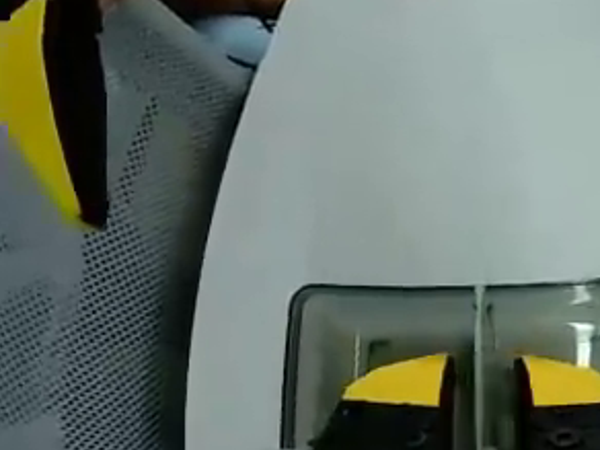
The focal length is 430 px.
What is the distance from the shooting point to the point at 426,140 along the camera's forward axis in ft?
0.632

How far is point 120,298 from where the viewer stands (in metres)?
0.213

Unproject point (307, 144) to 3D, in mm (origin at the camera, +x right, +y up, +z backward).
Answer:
(3, 40, -221)

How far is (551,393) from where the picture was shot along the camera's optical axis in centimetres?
8.0

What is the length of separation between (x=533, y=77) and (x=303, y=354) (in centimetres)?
16.8

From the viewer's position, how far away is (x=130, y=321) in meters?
0.215

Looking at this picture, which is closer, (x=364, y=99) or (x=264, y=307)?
(x=264, y=307)

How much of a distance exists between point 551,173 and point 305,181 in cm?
11.6

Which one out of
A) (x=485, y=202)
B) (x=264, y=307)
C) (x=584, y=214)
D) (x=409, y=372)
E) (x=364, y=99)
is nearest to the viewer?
(x=409, y=372)

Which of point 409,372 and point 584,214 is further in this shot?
point 584,214

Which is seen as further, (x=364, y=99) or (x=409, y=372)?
(x=364, y=99)

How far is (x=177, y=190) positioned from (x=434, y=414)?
7.57 inches

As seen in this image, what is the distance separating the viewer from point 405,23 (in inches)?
9.10

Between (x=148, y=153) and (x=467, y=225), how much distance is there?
0.170 meters

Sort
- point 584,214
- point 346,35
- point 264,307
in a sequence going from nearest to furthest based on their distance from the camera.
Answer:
point 584,214
point 264,307
point 346,35

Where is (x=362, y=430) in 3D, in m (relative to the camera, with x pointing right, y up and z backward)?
(0.009, -0.042, -0.081)

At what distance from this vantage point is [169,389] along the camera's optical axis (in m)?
0.219

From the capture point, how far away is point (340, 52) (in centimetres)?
24.1

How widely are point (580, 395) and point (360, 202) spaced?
13.2 centimetres

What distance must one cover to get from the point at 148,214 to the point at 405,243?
0.138m

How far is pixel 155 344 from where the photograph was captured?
22.0 centimetres

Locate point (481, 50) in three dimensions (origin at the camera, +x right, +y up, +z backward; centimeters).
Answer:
(9.2, 9.3, -20.1)

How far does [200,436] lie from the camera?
18.5 cm
